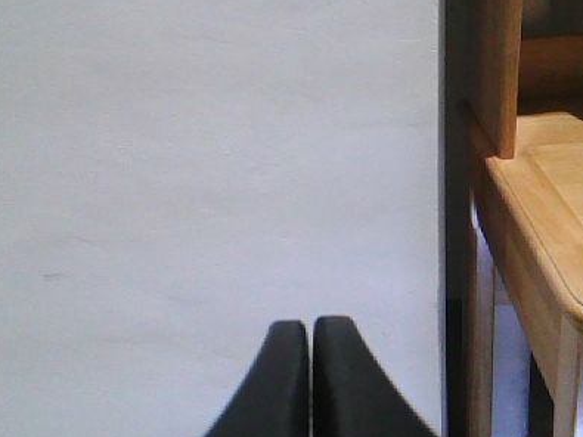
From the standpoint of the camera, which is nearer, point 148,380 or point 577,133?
point 577,133

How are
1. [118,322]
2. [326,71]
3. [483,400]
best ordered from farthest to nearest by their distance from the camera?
[483,400], [118,322], [326,71]

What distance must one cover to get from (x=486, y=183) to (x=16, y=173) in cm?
51.9

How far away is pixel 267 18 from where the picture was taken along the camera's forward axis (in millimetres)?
729

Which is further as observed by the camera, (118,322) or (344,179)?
(118,322)

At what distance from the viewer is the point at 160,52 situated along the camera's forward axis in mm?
749

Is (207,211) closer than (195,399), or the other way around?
(207,211)

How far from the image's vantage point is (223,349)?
0.903 m

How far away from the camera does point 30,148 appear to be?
80.3cm

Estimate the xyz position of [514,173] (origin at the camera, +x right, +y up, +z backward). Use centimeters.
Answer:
(22.7, 4.6, -74.2)

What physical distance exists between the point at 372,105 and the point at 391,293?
22.8 cm

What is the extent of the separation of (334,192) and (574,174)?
248mm

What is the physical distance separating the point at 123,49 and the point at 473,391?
73.2 centimetres

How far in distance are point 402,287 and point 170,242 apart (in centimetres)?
27.2

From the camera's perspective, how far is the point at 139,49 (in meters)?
0.749

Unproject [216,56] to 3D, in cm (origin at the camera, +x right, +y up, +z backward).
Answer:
(-7.7, 16.6, -74.9)

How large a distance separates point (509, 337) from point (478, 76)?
0.455m

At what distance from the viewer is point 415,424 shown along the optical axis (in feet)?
0.278

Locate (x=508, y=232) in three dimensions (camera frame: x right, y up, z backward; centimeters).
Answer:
(21.3, -1.4, -71.6)

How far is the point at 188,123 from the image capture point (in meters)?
0.781

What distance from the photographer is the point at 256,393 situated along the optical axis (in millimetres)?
94

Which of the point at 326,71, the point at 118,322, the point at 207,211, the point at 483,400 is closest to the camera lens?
the point at 326,71

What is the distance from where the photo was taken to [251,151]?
790mm
